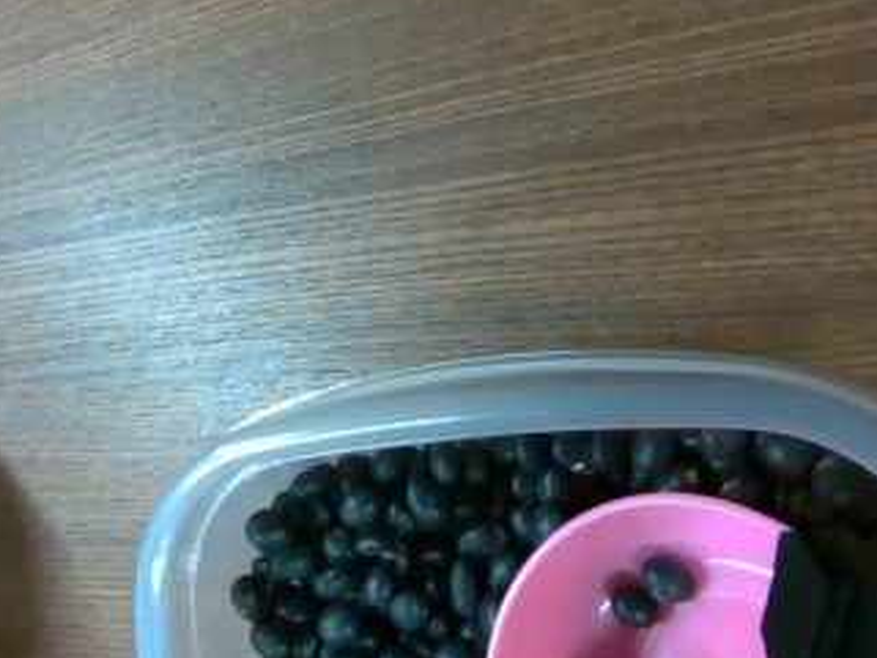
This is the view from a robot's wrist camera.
**Check whether the bowl near [541, 393] sits less than 110 mm away from the jaw tips.
(A) Yes
(B) No**
A

